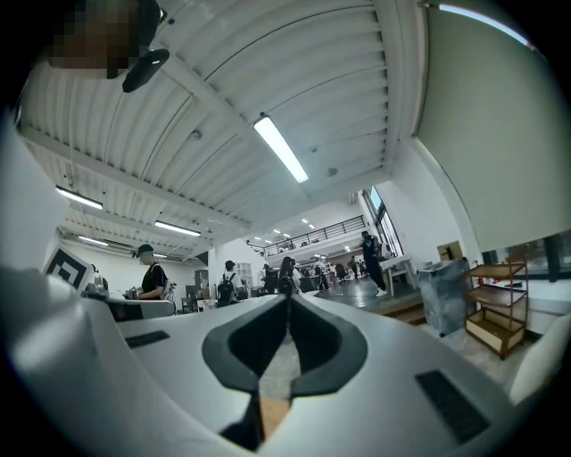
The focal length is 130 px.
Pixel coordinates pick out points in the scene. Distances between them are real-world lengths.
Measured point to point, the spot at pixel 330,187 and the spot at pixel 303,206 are 74 centimetres apart.
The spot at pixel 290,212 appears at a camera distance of 325 centimetres.
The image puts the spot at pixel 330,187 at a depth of 287 centimetres.
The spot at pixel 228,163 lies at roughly 183 centimetres from the camera.
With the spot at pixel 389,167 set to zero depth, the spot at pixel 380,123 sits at -68 centimetres.
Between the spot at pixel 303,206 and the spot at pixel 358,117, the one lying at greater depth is the spot at pixel 303,206.
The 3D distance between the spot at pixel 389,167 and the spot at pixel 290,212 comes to 237 centimetres.
